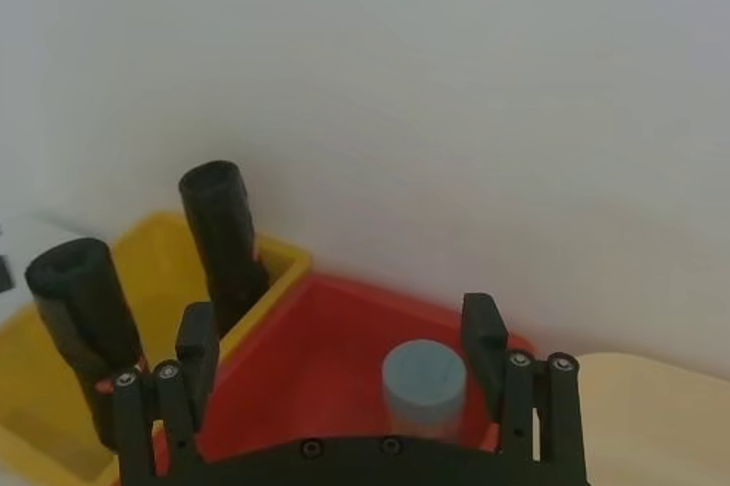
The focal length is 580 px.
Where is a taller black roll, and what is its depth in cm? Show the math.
Pixel: (72, 280)
Edges: (63, 356), (134, 326)
Size in pixels = sqrt((134 - 63)^2 + (356 - 326)^2) = 77 px
Real size ≈ 4.7 cm
Depth = focal length * real size / size in pixels = 580 * 4.7 / 77 = 35.4 cm
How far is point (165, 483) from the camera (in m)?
0.109
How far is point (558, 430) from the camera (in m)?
0.132
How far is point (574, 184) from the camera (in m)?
0.336
